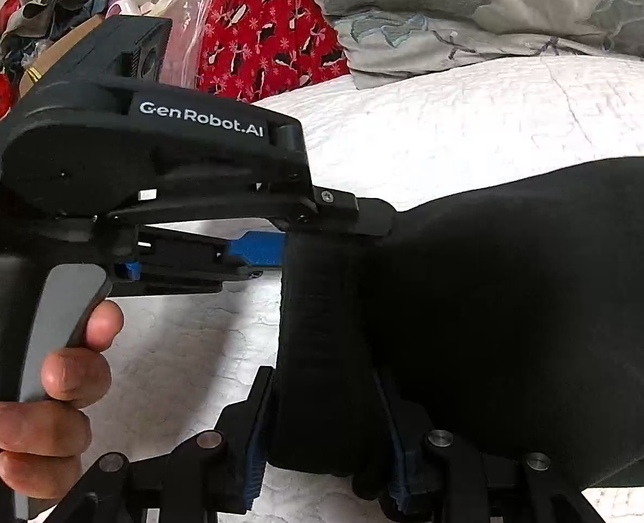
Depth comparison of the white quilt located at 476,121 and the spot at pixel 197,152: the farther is the white quilt located at 476,121.
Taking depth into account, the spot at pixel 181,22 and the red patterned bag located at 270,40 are 0.19 metres apart.
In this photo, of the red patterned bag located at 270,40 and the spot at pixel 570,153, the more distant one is the red patterned bag located at 270,40.
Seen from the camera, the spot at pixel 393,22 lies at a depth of 0.29 metres.
